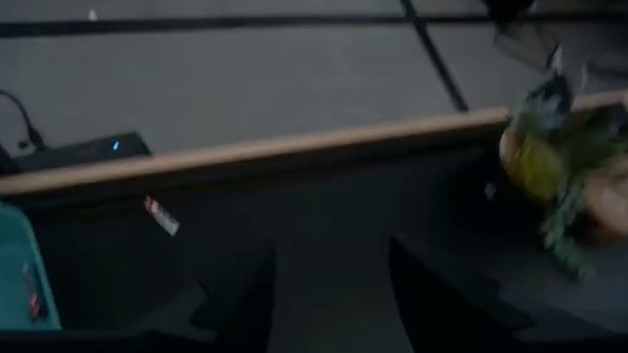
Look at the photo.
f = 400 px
As for pixel 343,297 and pixel 459,236, the farther away is pixel 459,236.
The 3D distance between pixel 343,297 and pixel 194,262 comes to 5.6 inches.
Taking depth into account, pixel 245,200 and pixel 530,230 are 13.4 inches apart.
The direct distance between pixel 459,236 and pixel 303,17 works out to 59.2 inches.
The distance from the camera to pixel 530,230 is 18.8 inches.
Measured from the camera, pixel 303,17 is 67.9 inches away.
Pixel 282,268 lies at roughly 14.3 inches from the camera.
Pixel 194,262 sits 13.4 inches from the camera.
